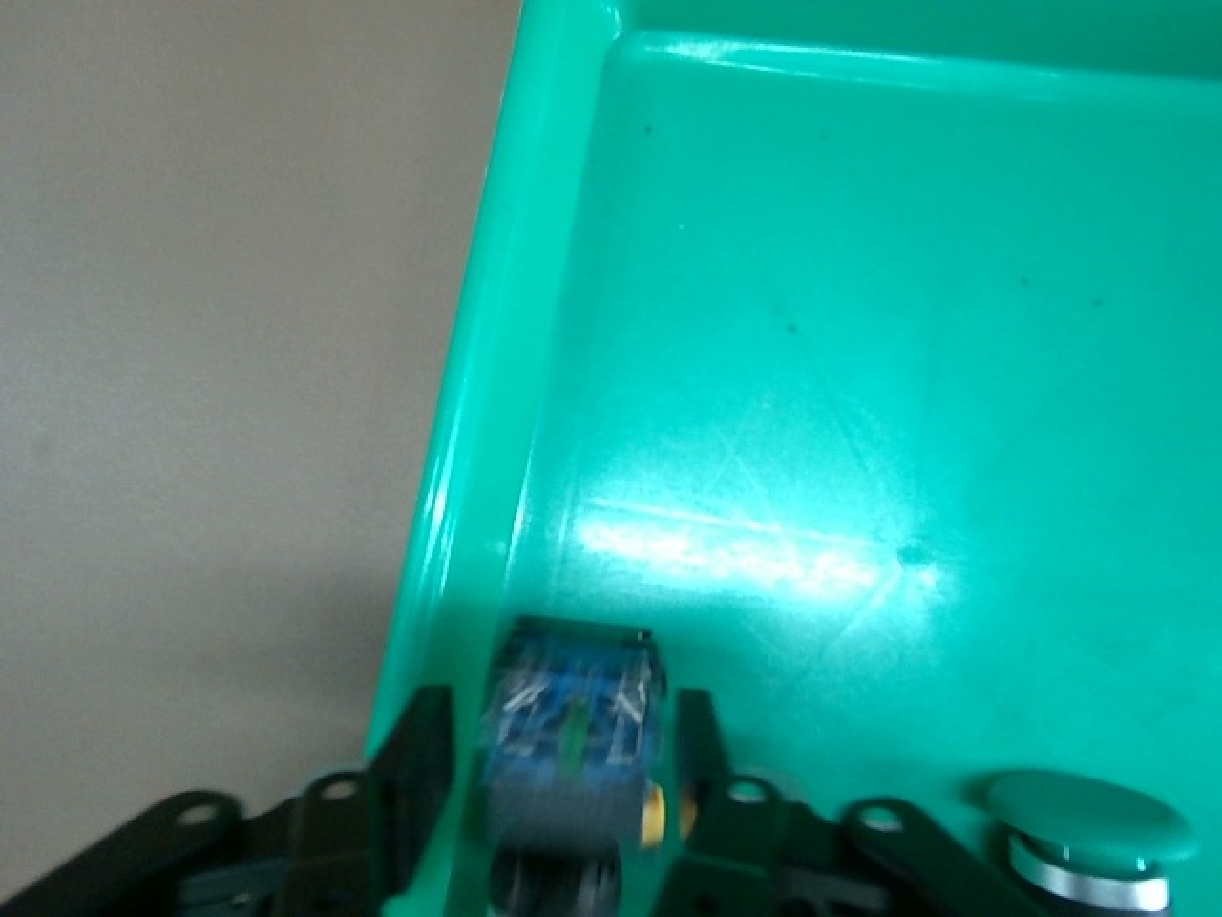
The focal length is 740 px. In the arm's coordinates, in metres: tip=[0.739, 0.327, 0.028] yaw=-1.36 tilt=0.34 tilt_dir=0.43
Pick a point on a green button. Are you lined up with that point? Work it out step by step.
Green button: at (1100, 822)
Spot straight below the gripper: (567, 730)
Error right in the picture ≈ 0.120 m
Error up in the picture ≈ -0.024 m
Picture right, in the arm's axes = (cos(yaw), sin(yaw)) = (cos(-1.36), sin(-1.36)) = (0.209, -0.978)
Picture up, in the arm's axes = (-sin(yaw), cos(yaw)) = (0.978, 0.209)
Move = error right × picture right + error up × picture up = 0.120 × (0.209, -0.978) + (-0.024) × (0.978, 0.209) = (0.002, -0.122) m
Target = tip + move = (0.739, 0.327) + (0.002, -0.122) = (0.741, 0.205) m
Length of the move = √(0.002² + (-0.122)²) = 0.122 m
Lined up (within 0.02 m)? 0.122 ≥ 0.02, so no
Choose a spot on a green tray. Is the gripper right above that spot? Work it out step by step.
Green tray: at (833, 377)
Spot straight below the gripper: (567, 730)
Error right in the picture ≈ 0.071 m
Error up in the picture ≈ 0.089 m
Picture right, in the arm's axes = (cos(yaw), sin(yaw)) = (cos(-1.36), sin(-1.36)) = (0.209, -0.978)
Picture up, in the arm's axes = (-sin(yaw), cos(yaw)) = (0.978, 0.209)
Move = error right × picture right + error up × picture up = 0.071 × (0.209, -0.978) + 0.089 × (0.978, 0.209) = (0.102, -0.051) m
Target = tip + move = (0.739, 0.327) + (0.102, -0.051) = (0.841, 0.276) m
Length of the move = √(0.102² + (-0.051)²) = 0.114 m
Lined up (within 0.02 m)? 0.114 ≥ 0.02, so no
